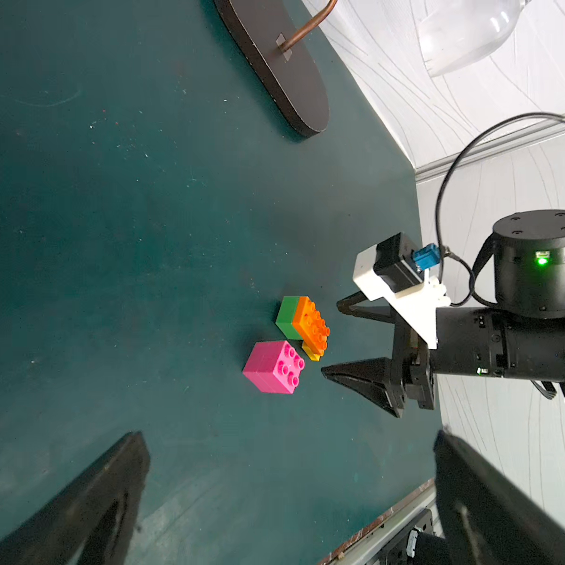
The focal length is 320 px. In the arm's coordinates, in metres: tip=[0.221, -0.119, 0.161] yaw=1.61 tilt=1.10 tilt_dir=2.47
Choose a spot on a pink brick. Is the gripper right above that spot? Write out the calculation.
Pink brick: at (274, 366)
Going straight down, the gripper lands at: (90, 412)
Gap right in the picture ~ 0.119 m
Gap up in the picture ~ 0.025 m
Picture right, in the arm's axes = (cos(yaw), sin(yaw)) = (cos(1.61), sin(1.61)) = (-0.039, 0.999)
Picture up, in the arm's axes = (-sin(yaw), cos(yaw)) = (-0.999, -0.039)
Move = gap right * picture right + gap up * picture up = 0.119 * (-0.039, 0.999) + 0.025 * (-0.999, -0.039) = (-0.030, 0.118) m
Target = tip + move = (0.221, -0.119) + (-0.030, 0.118) = (0.191, -0.001) m
Distance to move = sqrt((-0.030)**2 + 0.118**2) = 0.122 m
Lined up (within 0.02 m)? 0.122 >= 0.02, so no
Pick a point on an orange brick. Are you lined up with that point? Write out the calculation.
Orange brick: at (309, 324)
Going straight down, the gripper lands at: (90, 412)
Gap right in the picture ~ 0.176 m
Gap up in the picture ~ 0.063 m
Picture right, in the arm's axes = (cos(yaw), sin(yaw)) = (cos(1.61), sin(1.61)) = (-0.039, 0.999)
Picture up, in the arm's axes = (-sin(yaw), cos(yaw)) = (-0.999, -0.039)
Move = gap right * picture right + gap up * picture up = 0.176 * (-0.039, 0.999) + 0.063 * (-0.999, -0.039) = (-0.070, 0.173) m
Target = tip + move = (0.221, -0.119) + (-0.070, 0.173) = (0.151, 0.054) m
Distance to move = sqrt((-0.070)**2 + 0.173**2) = 0.187 m
Lined up (within 0.02 m)? 0.187 >= 0.02, so no
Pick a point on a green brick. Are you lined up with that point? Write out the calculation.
Green brick: at (290, 301)
Going straight down, the gripper lands at: (90, 412)
Gap right in the picture ~ 0.164 m
Gap up in the picture ~ 0.086 m
Picture right, in the arm's axes = (cos(yaw), sin(yaw)) = (cos(1.61), sin(1.61)) = (-0.039, 0.999)
Picture up, in the arm's axes = (-sin(yaw), cos(yaw)) = (-0.999, -0.039)
Move = gap right * picture right + gap up * picture up = 0.164 * (-0.039, 0.999) + 0.086 * (-0.999, -0.039) = (-0.092, 0.160) m
Target = tip + move = (0.221, -0.119) + (-0.092, 0.160) = (0.129, 0.041) m
Distance to move = sqrt((-0.092)**2 + 0.160**2) = 0.185 m
Lined up (within 0.02 m)? 0.185 >= 0.02, so no
